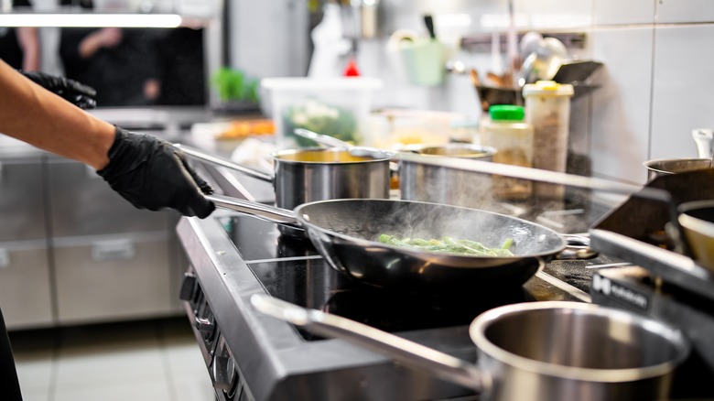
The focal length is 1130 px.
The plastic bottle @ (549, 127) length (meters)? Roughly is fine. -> 0.2 m
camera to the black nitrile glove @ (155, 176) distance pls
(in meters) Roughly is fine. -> 1.5 m
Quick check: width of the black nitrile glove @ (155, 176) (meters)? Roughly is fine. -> 0.1 m
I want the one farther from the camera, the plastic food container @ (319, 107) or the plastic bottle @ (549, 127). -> the plastic food container
